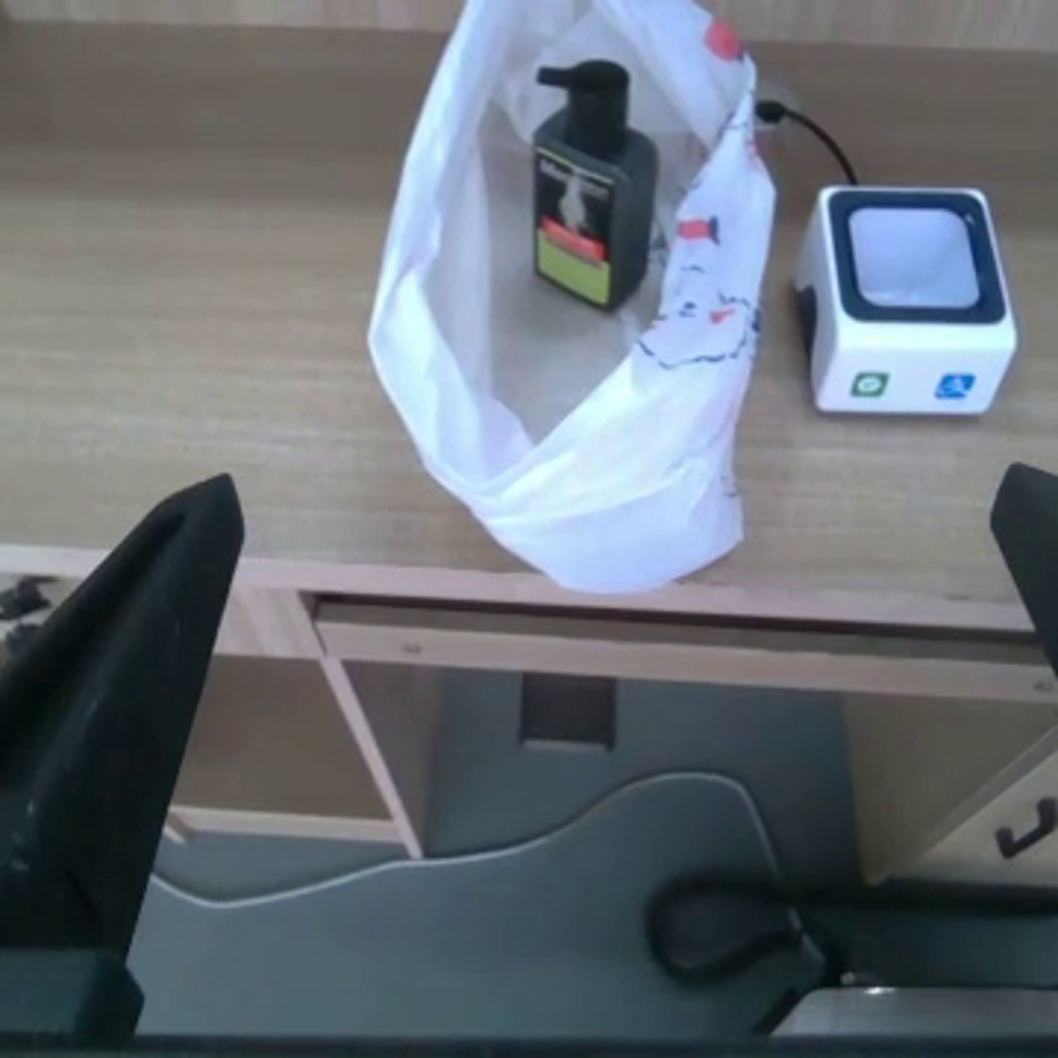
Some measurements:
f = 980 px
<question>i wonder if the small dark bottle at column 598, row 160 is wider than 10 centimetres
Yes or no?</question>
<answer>no</answer>
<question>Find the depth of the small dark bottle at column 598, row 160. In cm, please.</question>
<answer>49.6 centimetres</answer>
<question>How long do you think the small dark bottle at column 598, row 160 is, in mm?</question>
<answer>131 millimetres</answer>
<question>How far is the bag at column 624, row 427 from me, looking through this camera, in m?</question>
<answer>0.396 metres</answer>
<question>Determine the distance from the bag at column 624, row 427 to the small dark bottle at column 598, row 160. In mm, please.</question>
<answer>180 millimetres</answer>
